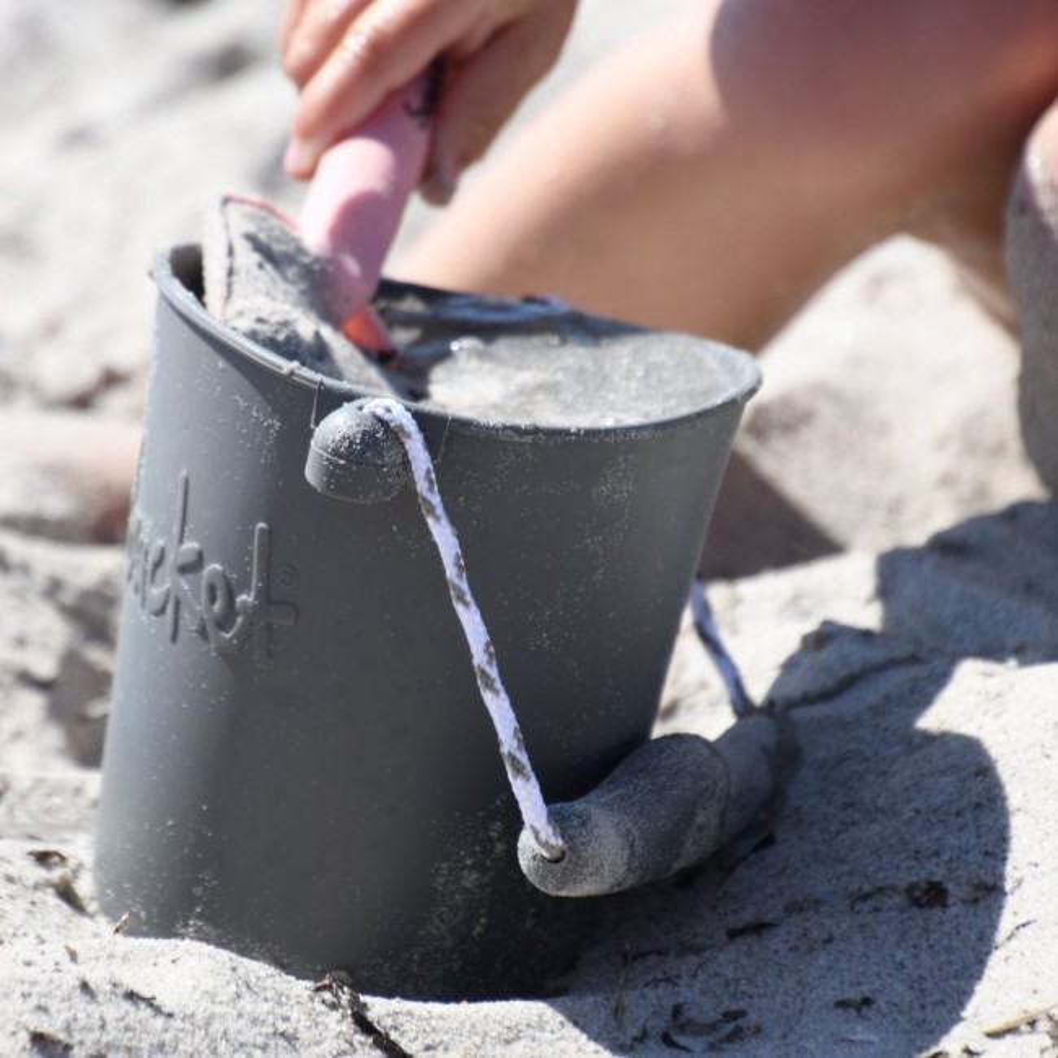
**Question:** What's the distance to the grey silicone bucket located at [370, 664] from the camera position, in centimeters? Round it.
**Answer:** 58 cm

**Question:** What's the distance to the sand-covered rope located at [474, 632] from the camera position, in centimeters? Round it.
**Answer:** 56 cm

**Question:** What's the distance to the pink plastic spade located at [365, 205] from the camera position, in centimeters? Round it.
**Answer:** 67 cm

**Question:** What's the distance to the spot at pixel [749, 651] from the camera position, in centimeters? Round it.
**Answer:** 74 cm

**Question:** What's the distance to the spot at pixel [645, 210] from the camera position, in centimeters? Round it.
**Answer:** 80 cm

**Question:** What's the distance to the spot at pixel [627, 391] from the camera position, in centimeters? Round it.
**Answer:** 63 cm

